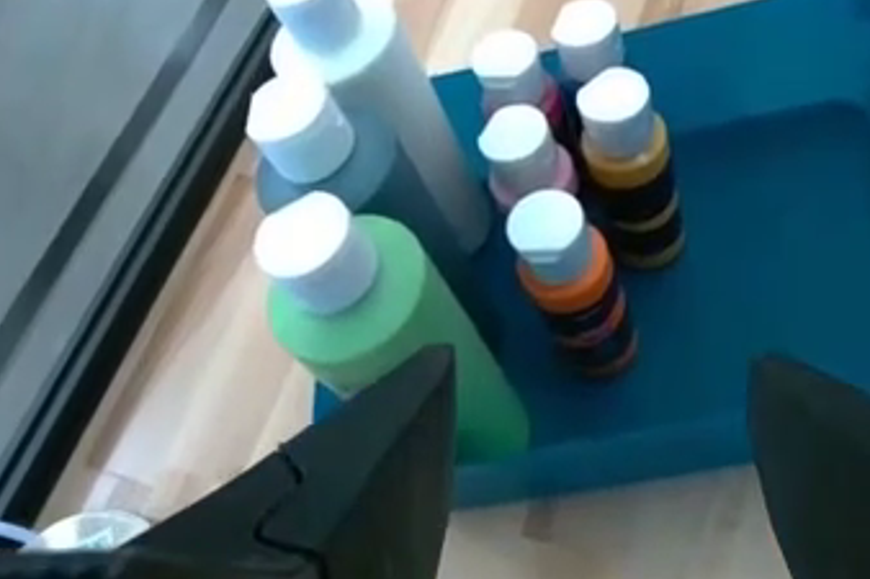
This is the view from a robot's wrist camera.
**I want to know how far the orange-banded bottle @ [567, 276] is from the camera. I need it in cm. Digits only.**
28.6

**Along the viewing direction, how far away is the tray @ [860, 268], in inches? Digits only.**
13.9

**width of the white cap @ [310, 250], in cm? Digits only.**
2.5

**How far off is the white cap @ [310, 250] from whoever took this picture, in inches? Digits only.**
8.5

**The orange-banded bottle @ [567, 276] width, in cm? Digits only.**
3.0

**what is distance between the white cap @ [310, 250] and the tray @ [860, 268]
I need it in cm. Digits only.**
24.1

